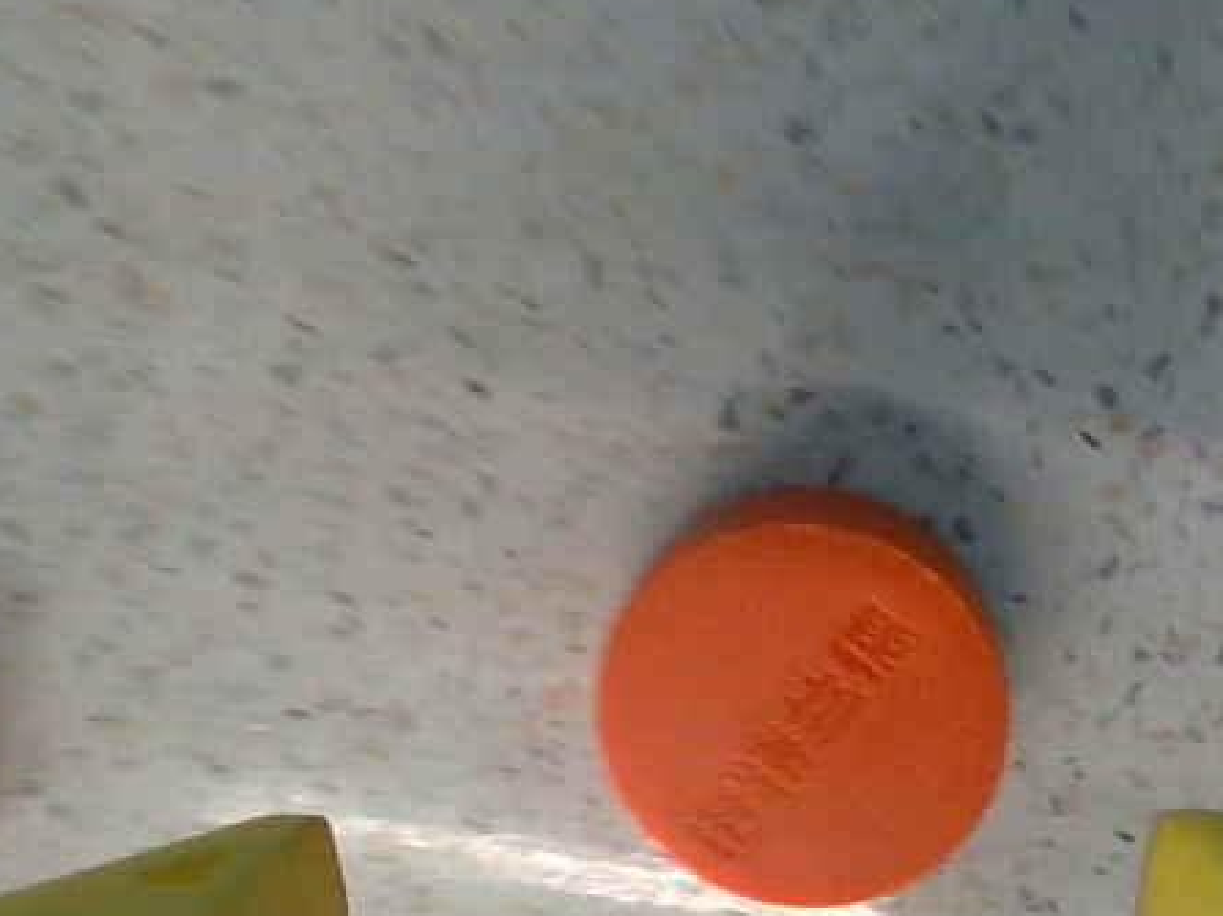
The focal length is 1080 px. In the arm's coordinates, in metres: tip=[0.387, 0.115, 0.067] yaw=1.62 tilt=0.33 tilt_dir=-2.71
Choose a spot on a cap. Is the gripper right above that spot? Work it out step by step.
Cap: at (802, 695)
Going straight down, the gripper lands at: (775, 711)
Error right in the picture ≈ 0.003 m
Error up in the picture ≈ 0.002 m
Picture right, in the arm's axes = (cos(yaw), sin(yaw)) = (cos(1.62), sin(1.62)) = (-0.049, 0.999)
Picture up, in the arm's axes = (-sin(yaw), cos(yaw)) = (-0.999, -0.049)
Move = error right × picture right + error up × picture up = 0.003 × (-0.049, 0.999) + 0.002 × (-0.999, -0.049) = (-0.002, 0.003) m
Target = tip + move = (0.387, 0.115) + (-0.002, 0.003) = (0.385, 0.118) m
Distance to move = √((-0.002)² + 0.003²) = 0.004 m
Lined up (within 0.02 m)? 0.004 < 0.02, so yes
